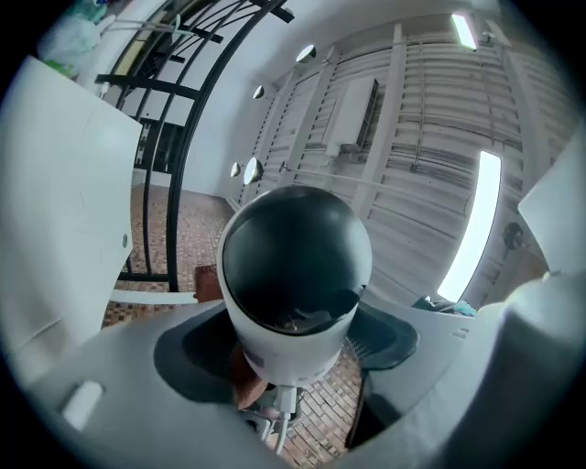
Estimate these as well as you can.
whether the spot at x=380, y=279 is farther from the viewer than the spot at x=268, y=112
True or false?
false
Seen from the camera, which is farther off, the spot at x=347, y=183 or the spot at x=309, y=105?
the spot at x=309, y=105
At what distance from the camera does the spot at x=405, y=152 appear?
138 cm
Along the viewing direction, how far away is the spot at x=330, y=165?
199 cm
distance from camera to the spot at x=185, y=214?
267 cm
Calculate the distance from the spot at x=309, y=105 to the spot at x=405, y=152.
236 cm
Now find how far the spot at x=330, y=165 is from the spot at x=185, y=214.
315 cm
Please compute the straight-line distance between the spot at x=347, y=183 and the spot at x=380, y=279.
150 cm
